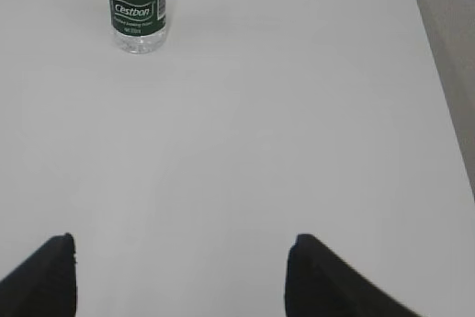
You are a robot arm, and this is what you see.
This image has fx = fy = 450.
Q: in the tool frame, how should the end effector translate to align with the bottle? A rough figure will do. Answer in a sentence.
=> The in-plane displacement between the gripper axis and the bottle amounts to 34 millimetres left and 27 millimetres up.
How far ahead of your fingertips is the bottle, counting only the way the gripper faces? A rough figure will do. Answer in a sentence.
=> The forward offset of the bottle from the gripper's fingertips along the tool axis is 368 millimetres.
